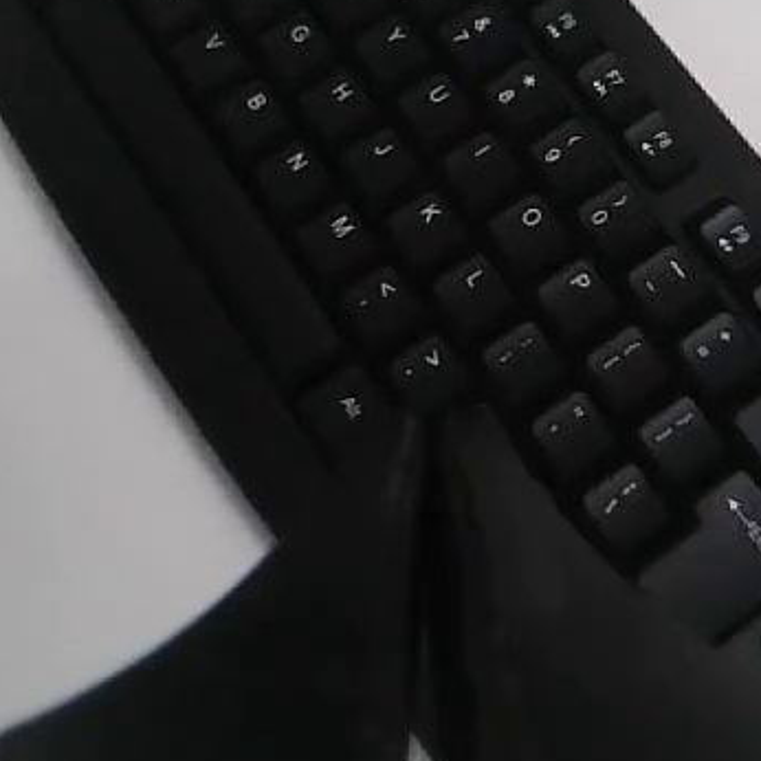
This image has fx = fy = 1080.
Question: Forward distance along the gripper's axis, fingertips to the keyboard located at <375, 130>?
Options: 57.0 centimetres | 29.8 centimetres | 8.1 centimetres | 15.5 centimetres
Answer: 15.5 centimetres

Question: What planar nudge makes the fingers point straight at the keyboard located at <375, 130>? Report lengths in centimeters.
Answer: 0.9 centimetres left; 0.6 centimetres up.

